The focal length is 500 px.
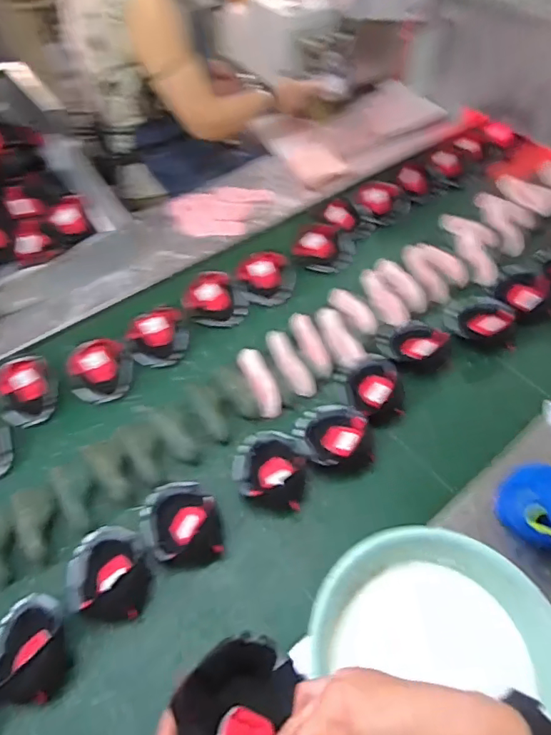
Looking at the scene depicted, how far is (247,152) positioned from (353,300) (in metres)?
0.656

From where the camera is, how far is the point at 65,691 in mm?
689

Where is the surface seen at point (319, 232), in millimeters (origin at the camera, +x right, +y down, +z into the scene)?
(106, -325, 1211)

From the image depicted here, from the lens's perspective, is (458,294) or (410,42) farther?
(410,42)

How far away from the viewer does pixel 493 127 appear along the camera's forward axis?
149.8cm

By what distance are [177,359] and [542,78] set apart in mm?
1255

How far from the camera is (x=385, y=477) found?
883 millimetres

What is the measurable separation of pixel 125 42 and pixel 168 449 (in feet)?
2.807

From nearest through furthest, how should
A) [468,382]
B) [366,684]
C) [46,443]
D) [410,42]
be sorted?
1. [366,684]
2. [46,443]
3. [468,382]
4. [410,42]

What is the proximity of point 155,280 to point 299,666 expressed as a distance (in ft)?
2.664

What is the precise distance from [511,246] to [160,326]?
88.2 cm

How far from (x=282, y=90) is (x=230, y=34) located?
349mm

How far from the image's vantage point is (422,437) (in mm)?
928

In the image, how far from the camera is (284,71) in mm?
1422

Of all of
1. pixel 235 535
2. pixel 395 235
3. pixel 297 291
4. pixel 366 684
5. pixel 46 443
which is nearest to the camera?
pixel 366 684

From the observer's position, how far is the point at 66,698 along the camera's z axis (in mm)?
688

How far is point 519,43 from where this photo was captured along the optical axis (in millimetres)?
1364

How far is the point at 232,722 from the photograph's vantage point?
0.367 metres

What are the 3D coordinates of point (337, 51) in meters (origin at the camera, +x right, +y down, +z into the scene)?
(0.177, -0.907, 1.441)

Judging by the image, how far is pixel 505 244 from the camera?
126.1 cm

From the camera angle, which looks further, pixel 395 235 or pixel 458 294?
pixel 395 235

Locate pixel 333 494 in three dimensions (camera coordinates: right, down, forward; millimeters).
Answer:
(98, 215, 849)
